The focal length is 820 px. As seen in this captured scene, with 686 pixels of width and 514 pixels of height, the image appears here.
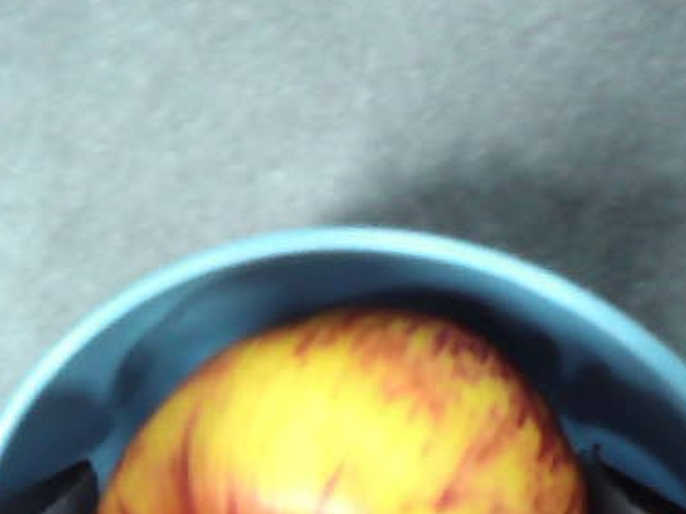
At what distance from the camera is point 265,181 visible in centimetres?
16.9

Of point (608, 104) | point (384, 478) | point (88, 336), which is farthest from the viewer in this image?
point (608, 104)

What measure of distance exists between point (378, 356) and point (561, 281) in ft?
0.083

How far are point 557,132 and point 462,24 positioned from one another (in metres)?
0.027

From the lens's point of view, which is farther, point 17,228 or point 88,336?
point 17,228

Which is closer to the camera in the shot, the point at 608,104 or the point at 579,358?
the point at 579,358

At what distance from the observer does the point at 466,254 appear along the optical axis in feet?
0.348

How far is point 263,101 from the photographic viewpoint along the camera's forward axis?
0.168 meters

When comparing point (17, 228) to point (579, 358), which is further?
point (17, 228)

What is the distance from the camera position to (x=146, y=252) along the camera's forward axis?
0.175 meters

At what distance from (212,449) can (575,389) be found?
60mm

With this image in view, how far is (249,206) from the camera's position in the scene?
0.170m

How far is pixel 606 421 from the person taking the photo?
12.7 centimetres

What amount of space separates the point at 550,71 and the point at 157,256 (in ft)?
0.284

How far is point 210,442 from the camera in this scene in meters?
0.102

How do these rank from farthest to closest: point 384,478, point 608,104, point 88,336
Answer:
point 608,104 > point 88,336 > point 384,478

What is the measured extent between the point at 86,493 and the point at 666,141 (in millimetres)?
116

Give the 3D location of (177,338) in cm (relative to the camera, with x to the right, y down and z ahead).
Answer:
(-2.7, 1.3, 13.5)

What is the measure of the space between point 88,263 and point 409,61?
80 mm

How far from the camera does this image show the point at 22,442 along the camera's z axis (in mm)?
122

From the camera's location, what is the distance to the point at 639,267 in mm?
153

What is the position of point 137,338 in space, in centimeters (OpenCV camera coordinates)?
(-3.2, 1.3, 12.6)

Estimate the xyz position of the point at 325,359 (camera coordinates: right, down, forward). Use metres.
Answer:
(-0.002, 0.013, 0.105)
